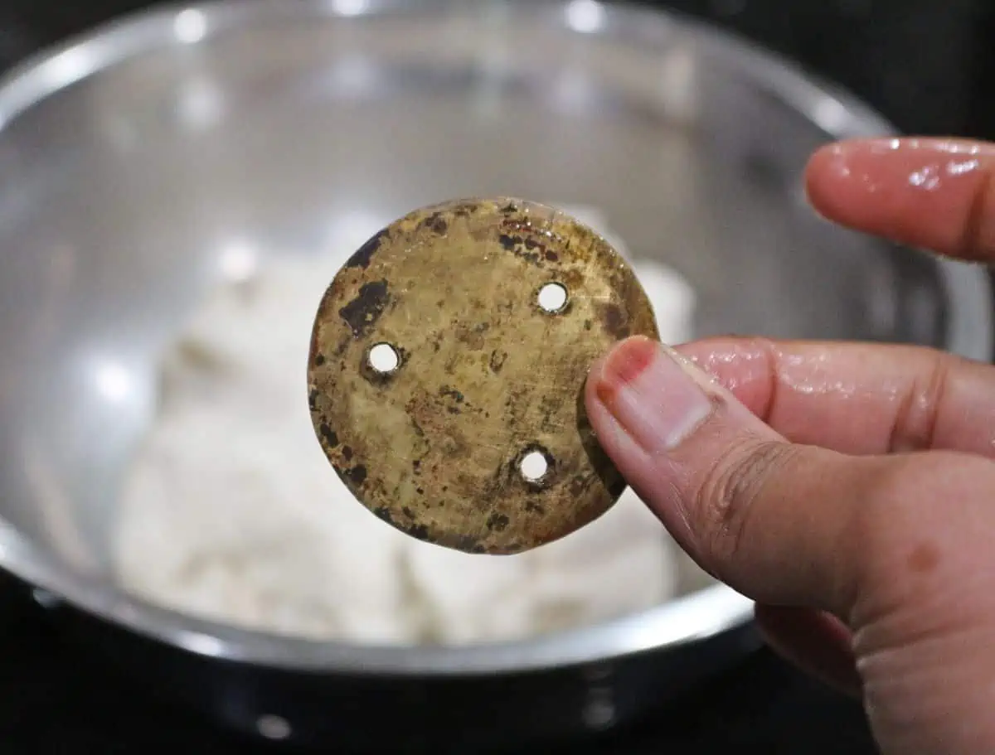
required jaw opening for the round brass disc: 51 mm
